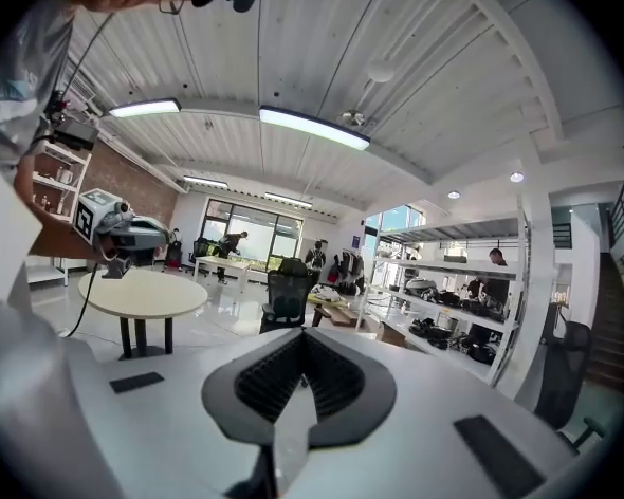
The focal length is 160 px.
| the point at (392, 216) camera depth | 25.0 feet |
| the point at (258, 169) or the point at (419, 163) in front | the point at (419, 163) |
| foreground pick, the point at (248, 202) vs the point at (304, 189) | the point at (304, 189) |
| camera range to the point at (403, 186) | 9.7 feet |
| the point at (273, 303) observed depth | 5.5 feet |
